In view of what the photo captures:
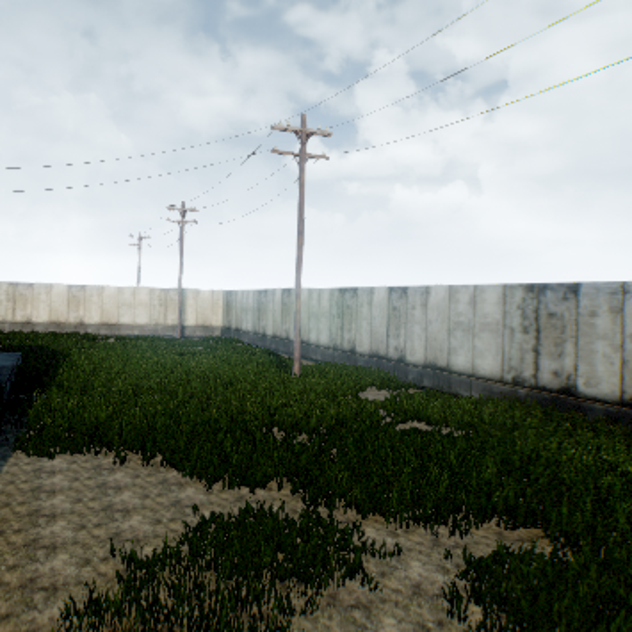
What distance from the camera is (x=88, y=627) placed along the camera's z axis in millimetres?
4688

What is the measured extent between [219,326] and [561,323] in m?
31.2

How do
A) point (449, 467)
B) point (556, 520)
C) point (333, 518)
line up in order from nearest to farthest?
point (333, 518) < point (556, 520) < point (449, 467)

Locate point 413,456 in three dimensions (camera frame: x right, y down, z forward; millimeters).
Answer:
(1582, 2424, 10491)

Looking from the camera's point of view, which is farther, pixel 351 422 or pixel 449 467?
pixel 351 422

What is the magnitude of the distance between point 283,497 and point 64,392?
8996mm

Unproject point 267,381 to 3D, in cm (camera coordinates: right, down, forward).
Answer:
(-172, 214, 1878)

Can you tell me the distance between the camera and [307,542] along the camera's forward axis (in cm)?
704

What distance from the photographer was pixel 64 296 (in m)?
39.0

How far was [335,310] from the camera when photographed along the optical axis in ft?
90.8

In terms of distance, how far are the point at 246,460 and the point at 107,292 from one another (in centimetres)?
3389

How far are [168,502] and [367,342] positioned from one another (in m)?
17.4

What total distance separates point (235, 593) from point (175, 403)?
30.7 ft

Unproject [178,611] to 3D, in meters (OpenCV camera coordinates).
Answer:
(-1.31, 2.74, 5.27)

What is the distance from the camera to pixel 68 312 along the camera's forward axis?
128 ft

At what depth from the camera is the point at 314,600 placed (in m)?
5.72

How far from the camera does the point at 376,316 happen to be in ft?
80.3

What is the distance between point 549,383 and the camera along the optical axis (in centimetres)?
1682

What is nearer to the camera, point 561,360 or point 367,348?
point 561,360

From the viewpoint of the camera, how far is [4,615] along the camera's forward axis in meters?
5.03

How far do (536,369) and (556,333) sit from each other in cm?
119

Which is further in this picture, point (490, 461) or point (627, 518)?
point (490, 461)

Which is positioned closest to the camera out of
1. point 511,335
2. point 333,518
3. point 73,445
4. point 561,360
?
point 333,518
